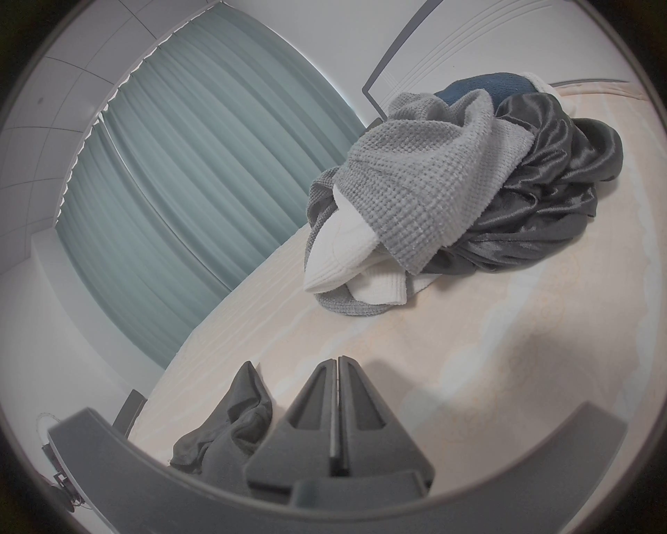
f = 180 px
Looking at this photo, would you say the spot at pixel (x=321, y=213) is nearer to the camera than the spot at pixel (x=474, y=189)?
no
Can you tell me which is farther away, the spot at pixel (x=273, y=367) or the spot at pixel (x=431, y=388)?
the spot at pixel (x=273, y=367)
Is the spot at pixel (x=442, y=293) nearer the camera than the spot at pixel (x=271, y=126), or is it the reverse?
the spot at pixel (x=442, y=293)
depth from camera for the spot at pixel (x=329, y=108)
1.099m
